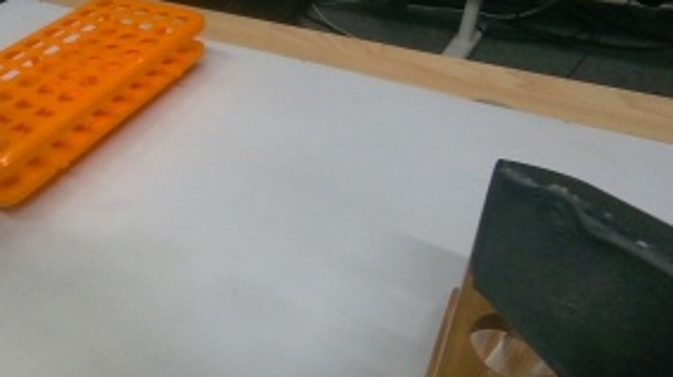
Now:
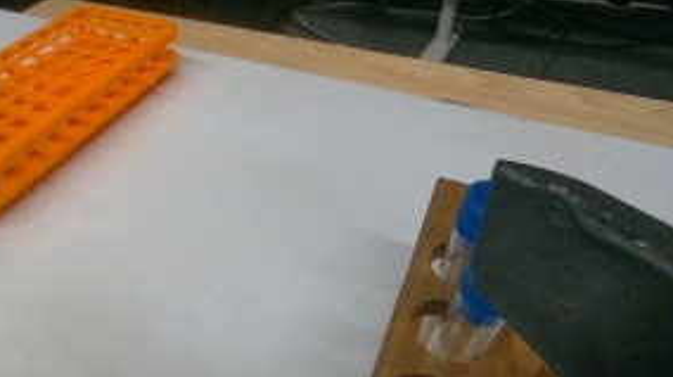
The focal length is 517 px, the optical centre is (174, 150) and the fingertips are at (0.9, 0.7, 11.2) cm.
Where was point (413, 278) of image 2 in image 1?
[470, 290]
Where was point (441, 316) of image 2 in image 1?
[505, 332]
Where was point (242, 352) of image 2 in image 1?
[274, 356]
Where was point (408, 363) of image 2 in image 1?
out of view
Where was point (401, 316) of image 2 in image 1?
[459, 330]
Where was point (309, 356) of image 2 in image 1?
[345, 363]
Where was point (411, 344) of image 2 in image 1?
[471, 361]
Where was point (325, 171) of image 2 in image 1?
[359, 171]
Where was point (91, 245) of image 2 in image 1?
[115, 240]
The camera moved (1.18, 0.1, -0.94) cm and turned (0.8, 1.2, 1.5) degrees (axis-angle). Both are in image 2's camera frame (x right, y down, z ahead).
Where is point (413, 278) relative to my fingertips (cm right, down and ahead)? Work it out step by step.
Match in image 1: (470, 290)
Lens distortion: small
Corrected for the turn = (470, 290) rotated by (-0.8, -1.2, -1.5) degrees = (460, 288)
Disparity in x = 460 - 413 = 47 px
Pixels from centre = 460 - 174 = 286 px
Depth = (focal length × move right - pixels from centre × move ahead) / disparity = (517 × 1.18 - 286 × (-0.94)) / 47 = (610.06 - (-268.84)) / 47 = 878.9 / 47 = 18.7 cm
Right of the camera = (x - centre x) × depth / focal length = (413 - 174) × 18.7 / 517 = 8.6 cm
Down from the camera = (y - centre y) × depth / focal length = (278 - 150) × 18.7 / 517 = 4.6 cm
From the fingertips = (right, down, depth) - fingertips = (8.6, 4.6, 18.7) - (0.9, 0.7, 11.2) = (7.7, 3.9, 7.5) cm
Would closing now pinch that exact spot? no
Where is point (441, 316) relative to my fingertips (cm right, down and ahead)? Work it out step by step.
Match in image 1: (505, 332)
Lens distortion: small
Corrected for the turn = (505, 332) rotated by (-0.8, -1.2, -1.5) degrees = (496, 329)
Disparity in x = 496 - 441 = 55 px
Pixels from centre = 496 - 174 = 322 px
Depth = (focal length × move right - pixels from centre × move ahead) / disparity = (517 × 1.18 - 322 × (-0.94)) / 55 = (610.06 - (-302.68)) / 55 = 912.74 / 55 = 16.6 cm
Right of the camera = (x - centre x) × depth / focal length = (441 - 174) × 16.6 / 517 = 8.6 cm
Down from the camera = (y - centre y) × depth / focal length = (316 - 150) × 16.6 / 517 = 5.3 cm
From the fingertips = (right, down, depth) - fingertips = (8.6, 5.3, 16.6) - (0.9, 0.7, 11.2) = (7.7, 4.6, 5.4) cm
Would closing now pinch that exact spot? no
